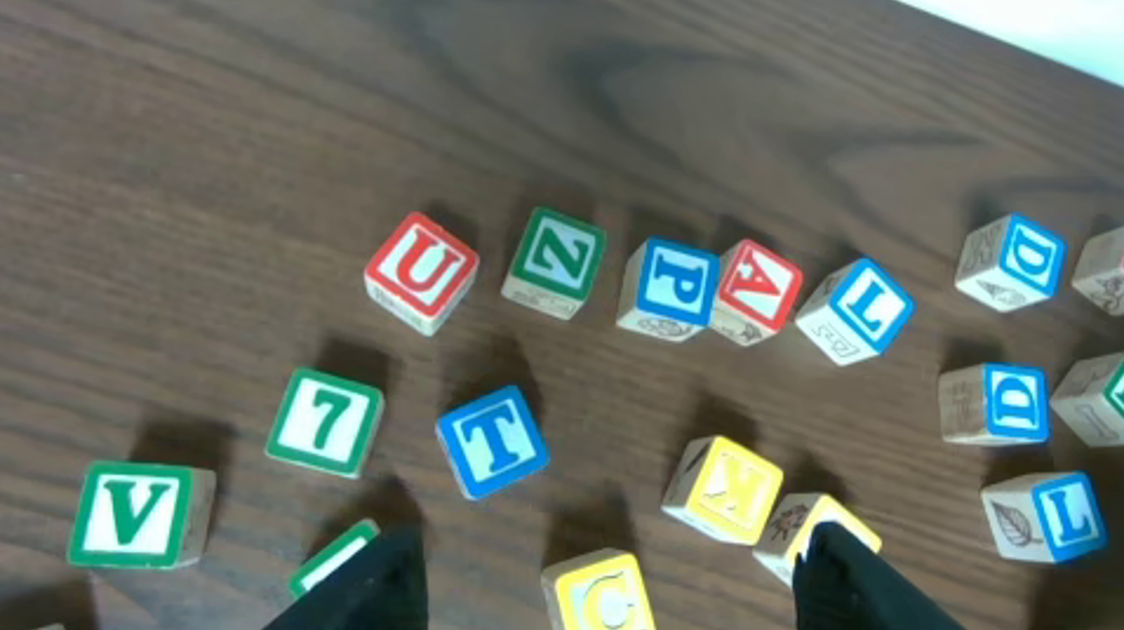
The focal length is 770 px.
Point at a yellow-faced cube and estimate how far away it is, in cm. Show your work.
Position in the image: (593, 581)
Endpoints: (550, 619), (645, 593)
Size in pixels = √((645 - 550)² + (619 - 593)²) = 98 px
Actual size ≈ 3.3 cm
Distance = focal length × actual size / size in pixels = 770 × 3.3 / 98 = 25.9 cm
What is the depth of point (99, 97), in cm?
28.8
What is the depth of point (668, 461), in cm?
30.6
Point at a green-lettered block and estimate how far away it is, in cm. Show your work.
Position in the image: (323, 436)
Endpoints: (280, 409), (372, 437)
Size in pixels = √((372 - 280)² + (437 - 409)²) = 96 px
Actual size ≈ 3.1 cm
Distance = focal length × actual size / size in pixels = 770 × 3.1 / 96 = 24.9 cm
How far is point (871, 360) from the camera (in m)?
0.339
